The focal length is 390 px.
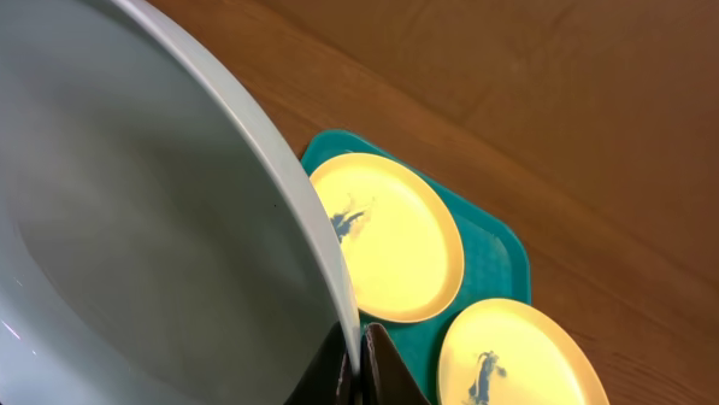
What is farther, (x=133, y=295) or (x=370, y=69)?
(x=370, y=69)

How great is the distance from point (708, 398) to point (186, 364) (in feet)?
2.336

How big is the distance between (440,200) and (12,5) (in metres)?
0.407

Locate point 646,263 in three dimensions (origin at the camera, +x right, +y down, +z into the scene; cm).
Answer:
(48.8, 10.4, 66.3)

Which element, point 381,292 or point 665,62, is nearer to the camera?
point 381,292

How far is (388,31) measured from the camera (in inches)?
20.92

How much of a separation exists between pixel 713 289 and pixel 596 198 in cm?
32.4

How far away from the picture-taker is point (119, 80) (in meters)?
0.094

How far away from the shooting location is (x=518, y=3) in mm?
472

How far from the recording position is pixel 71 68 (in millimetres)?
96

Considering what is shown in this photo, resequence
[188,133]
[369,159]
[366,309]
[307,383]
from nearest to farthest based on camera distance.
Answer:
[307,383]
[188,133]
[366,309]
[369,159]

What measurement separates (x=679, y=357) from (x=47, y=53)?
2.487 ft

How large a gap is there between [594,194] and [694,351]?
26.9cm

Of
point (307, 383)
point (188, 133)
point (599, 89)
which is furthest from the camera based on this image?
point (599, 89)

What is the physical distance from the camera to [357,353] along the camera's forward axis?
0.076 meters

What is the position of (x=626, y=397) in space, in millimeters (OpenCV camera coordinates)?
(319, 232, 464)

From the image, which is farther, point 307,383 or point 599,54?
point 599,54

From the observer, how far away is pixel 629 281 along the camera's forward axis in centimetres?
60.3

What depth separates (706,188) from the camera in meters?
0.594

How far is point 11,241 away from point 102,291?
0.034 meters

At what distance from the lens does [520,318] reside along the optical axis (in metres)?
0.418

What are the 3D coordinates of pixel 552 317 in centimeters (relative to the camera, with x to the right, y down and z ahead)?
(23.5, 14.0, 47.6)

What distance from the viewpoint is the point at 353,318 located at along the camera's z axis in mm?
81
